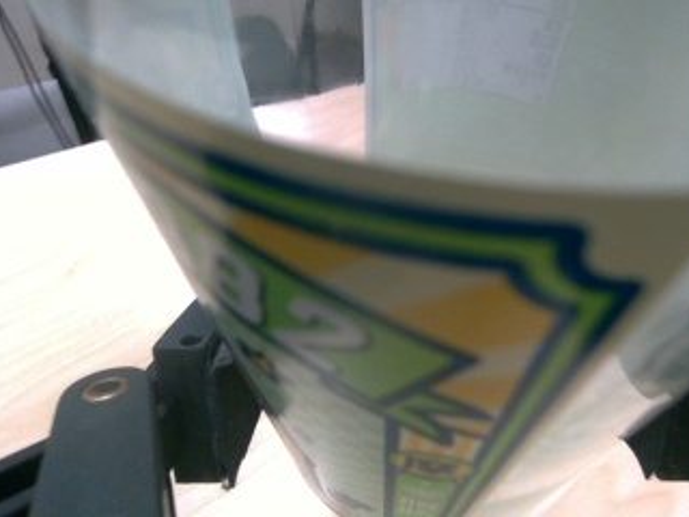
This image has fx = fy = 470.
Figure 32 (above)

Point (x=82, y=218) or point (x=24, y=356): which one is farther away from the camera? Point (x=82, y=218)
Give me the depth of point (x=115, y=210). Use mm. 281 millimetres
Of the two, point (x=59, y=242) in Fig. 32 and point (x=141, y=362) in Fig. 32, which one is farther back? Point (x=59, y=242) in Fig. 32
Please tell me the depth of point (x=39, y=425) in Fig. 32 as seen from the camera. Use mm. 188 millimetres
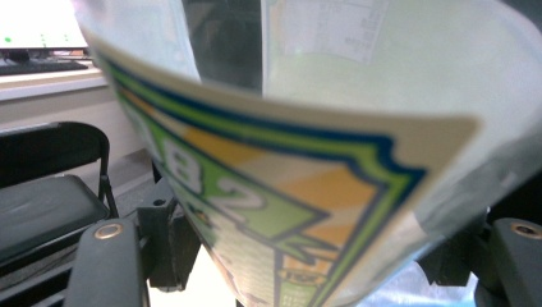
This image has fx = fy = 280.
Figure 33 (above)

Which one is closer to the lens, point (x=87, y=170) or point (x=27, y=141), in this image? Point (x=27, y=141)
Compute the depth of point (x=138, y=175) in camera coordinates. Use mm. 1891 millimetres
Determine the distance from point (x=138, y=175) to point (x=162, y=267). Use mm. 2018 millimetres
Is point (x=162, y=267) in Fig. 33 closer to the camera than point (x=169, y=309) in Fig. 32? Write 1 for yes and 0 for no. 1
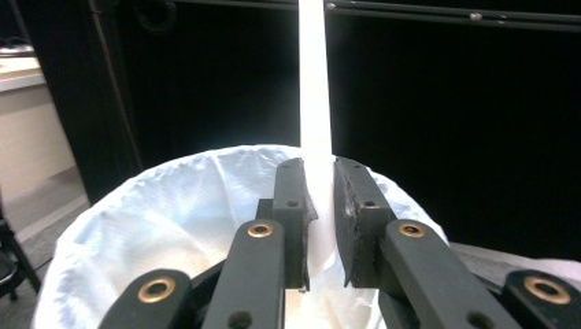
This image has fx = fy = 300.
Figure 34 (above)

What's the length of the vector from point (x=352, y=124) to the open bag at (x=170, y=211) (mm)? 958 millimetres
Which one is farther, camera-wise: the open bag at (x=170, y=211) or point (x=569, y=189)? Point (x=569, y=189)
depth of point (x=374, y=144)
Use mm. 1144 millimetres
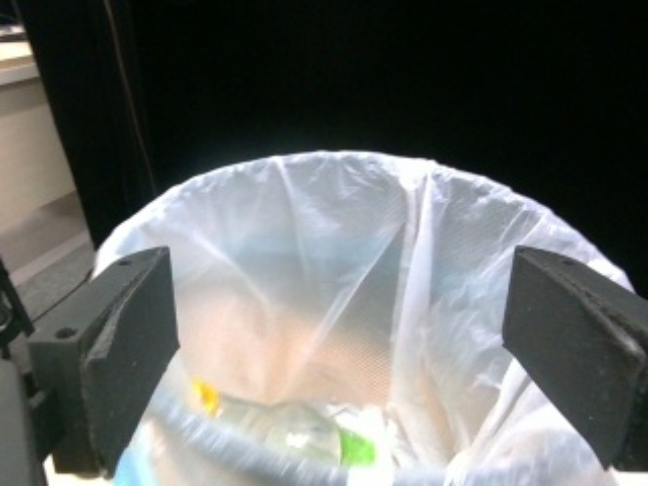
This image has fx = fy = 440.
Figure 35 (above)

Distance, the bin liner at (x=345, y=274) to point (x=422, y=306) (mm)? 61 millimetres
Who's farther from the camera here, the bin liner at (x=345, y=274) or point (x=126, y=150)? Point (x=126, y=150)
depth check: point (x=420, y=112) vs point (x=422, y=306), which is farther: Point (x=420, y=112)
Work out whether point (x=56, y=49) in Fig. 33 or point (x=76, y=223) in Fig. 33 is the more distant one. Point (x=56, y=49) in Fig. 33
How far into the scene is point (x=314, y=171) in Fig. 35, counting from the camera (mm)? 302 millimetres
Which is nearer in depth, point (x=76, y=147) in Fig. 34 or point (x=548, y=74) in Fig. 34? Point (x=548, y=74) in Fig. 34
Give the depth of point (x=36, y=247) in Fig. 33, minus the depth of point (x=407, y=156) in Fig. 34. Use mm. -358 millimetres
